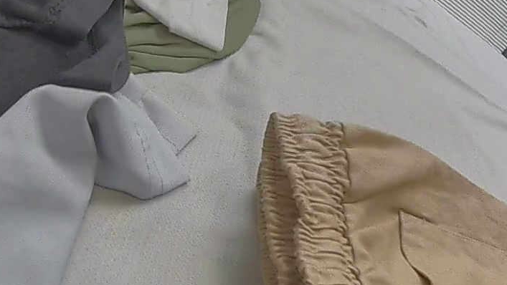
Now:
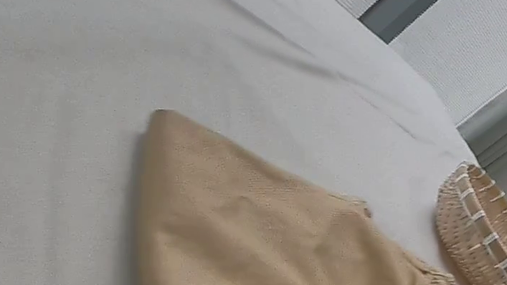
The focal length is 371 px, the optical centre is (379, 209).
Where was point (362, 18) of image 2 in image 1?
[504, 55]
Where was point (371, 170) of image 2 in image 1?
out of view
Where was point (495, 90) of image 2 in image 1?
out of view
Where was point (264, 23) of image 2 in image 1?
[469, 87]
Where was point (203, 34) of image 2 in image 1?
[444, 108]
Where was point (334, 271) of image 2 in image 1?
out of view
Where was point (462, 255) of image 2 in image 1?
out of view
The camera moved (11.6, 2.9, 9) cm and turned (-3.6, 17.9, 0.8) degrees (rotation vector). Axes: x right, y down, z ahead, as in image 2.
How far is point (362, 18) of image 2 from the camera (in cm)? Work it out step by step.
In image 1: (504, 55)
Lens distortion: too large to triangulate
Estimated depth ≈ 134.5 cm
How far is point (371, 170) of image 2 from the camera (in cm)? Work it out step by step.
In image 1: out of view, so can't triangulate
Estimated depth ≈ 45.5 cm
